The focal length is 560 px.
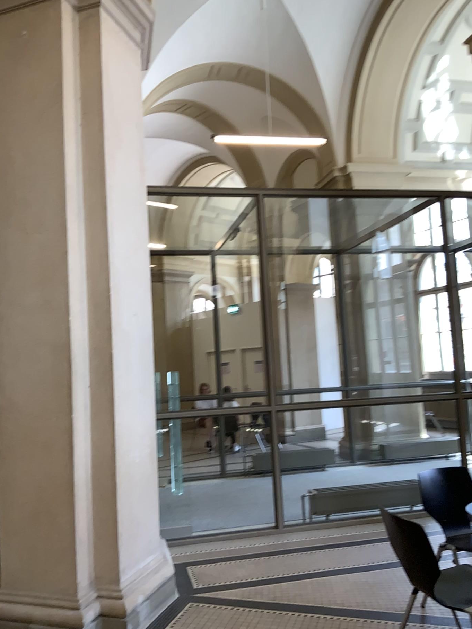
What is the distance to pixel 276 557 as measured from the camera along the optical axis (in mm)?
4291

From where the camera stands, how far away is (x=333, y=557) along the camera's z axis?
4.24 meters

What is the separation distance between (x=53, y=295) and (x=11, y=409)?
0.77 metres

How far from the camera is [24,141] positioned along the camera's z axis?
355cm

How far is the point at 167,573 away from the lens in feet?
12.3

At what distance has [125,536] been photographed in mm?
3409

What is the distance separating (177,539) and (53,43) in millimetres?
3918

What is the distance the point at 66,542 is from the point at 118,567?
0.35 metres

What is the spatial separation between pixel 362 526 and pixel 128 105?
397 centimetres

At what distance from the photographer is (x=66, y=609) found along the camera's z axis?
3136 millimetres

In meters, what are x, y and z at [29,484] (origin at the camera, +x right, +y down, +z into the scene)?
(-1.24, 1.03, 3.34)

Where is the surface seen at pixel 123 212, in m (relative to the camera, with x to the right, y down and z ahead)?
(-0.77, -0.70, 3.79)

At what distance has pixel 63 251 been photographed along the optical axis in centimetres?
340

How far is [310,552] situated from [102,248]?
9.29 feet

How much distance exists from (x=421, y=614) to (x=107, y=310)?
2676 mm

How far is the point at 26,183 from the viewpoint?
139 inches

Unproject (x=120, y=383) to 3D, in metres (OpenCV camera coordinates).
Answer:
(-0.75, 0.45, 3.61)

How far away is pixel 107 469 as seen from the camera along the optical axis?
3467 millimetres
